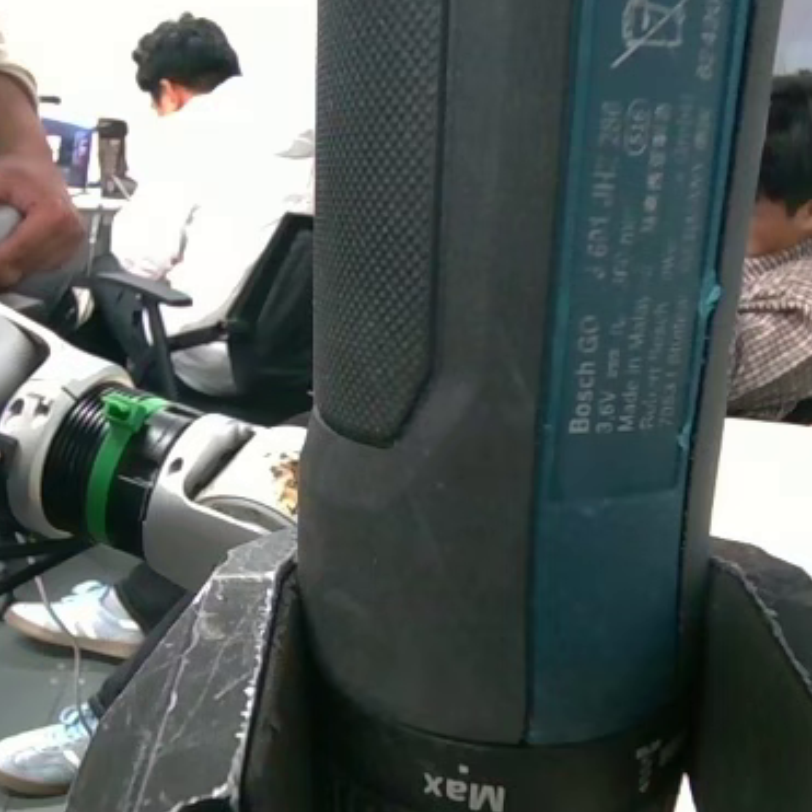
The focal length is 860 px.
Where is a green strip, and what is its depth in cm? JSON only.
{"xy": [125, 412], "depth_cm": 27.2}
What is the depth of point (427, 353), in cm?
6.3
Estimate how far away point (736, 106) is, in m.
0.061
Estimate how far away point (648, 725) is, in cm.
7.6
